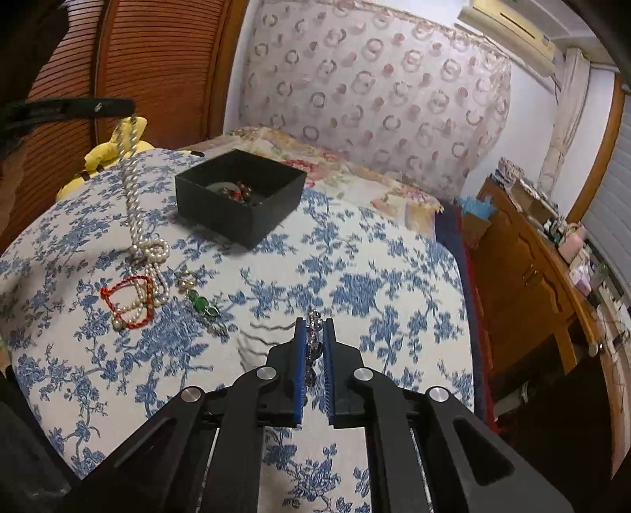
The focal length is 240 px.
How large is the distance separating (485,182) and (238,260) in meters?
2.254

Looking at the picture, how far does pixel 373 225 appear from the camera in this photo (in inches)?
14.62

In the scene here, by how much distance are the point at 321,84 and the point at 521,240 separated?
1.904 m

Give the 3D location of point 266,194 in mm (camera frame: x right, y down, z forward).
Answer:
(-72, -108, 354)

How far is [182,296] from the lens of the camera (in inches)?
8.17

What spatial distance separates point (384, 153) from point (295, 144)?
3.050 ft

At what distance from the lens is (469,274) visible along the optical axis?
859mm

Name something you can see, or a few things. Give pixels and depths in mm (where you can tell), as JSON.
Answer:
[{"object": "red cord bracelet", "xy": [128, 302]}, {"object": "black jewelry box", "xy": [240, 197]}, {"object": "silver hair comb", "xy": [313, 339], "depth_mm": 123}, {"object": "table", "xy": [355, 284], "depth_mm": 271}]

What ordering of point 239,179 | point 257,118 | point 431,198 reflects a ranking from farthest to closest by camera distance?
point 257,118
point 431,198
point 239,179

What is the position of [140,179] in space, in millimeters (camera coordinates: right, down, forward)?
(-307, -153, 328)

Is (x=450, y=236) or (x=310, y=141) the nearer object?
(x=450, y=236)

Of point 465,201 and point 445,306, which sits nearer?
point 445,306

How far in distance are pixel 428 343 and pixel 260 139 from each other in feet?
4.498

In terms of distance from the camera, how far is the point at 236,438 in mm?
50

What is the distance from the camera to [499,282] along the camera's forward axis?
1.187 metres

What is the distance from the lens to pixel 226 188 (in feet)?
1.032

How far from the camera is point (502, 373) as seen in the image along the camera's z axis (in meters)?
0.909

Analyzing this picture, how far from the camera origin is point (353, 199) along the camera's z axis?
3.443ft
